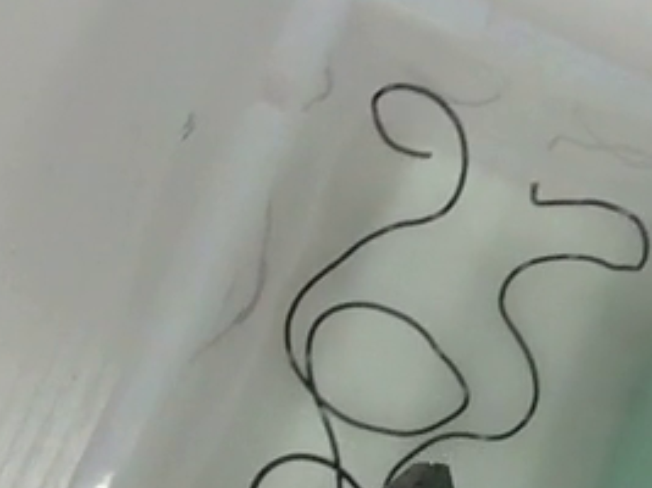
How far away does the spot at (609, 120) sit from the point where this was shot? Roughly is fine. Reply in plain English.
9 inches.
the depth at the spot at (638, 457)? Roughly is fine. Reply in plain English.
It's 9 inches away.
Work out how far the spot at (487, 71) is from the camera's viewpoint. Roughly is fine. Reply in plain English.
Around 9 inches.
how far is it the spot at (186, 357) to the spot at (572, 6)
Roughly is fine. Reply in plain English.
It's about 6 inches.
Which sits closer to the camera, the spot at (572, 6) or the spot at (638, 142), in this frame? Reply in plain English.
The spot at (638, 142) is nearer.
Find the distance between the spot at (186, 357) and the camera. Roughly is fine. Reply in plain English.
Its depth is about 9 inches.
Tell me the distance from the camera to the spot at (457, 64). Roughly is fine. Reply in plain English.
It's 9 inches away.
